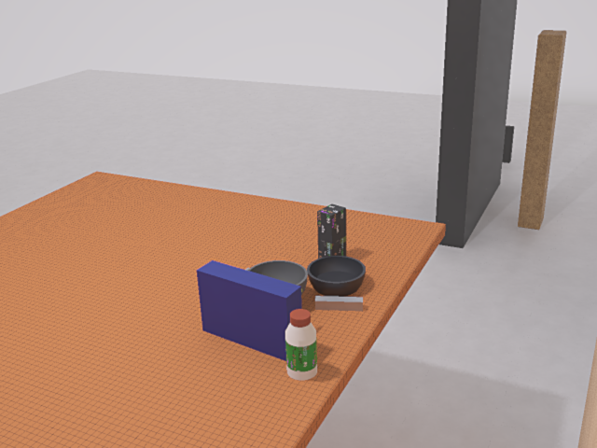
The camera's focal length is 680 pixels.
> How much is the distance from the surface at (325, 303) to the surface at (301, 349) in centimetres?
Around 21 centimetres
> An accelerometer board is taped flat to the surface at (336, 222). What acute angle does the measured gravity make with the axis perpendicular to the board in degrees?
Around 90°
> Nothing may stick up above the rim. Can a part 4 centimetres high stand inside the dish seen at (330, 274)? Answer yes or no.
No
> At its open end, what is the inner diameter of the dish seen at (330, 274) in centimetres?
Around 10 centimetres
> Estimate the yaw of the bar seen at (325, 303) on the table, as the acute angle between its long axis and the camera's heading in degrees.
Around 83°
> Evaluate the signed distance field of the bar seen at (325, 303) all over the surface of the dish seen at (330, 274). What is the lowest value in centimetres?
Around 2 centimetres
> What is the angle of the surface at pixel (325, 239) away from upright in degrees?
Around 0°
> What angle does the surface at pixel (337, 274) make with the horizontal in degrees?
Around 2°
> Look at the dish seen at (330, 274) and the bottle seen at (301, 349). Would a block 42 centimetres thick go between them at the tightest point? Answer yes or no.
No
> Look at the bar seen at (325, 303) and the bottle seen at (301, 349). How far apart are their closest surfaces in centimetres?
Around 16 centimetres
